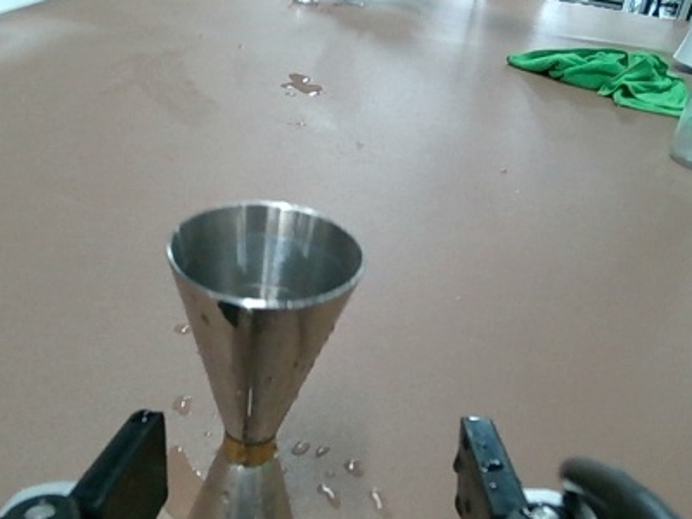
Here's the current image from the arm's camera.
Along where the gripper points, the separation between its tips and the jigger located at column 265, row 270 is 1.8 centimeters.
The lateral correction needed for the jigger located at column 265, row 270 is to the left.
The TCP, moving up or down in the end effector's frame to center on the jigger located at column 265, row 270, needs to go 4.5 centimeters up.
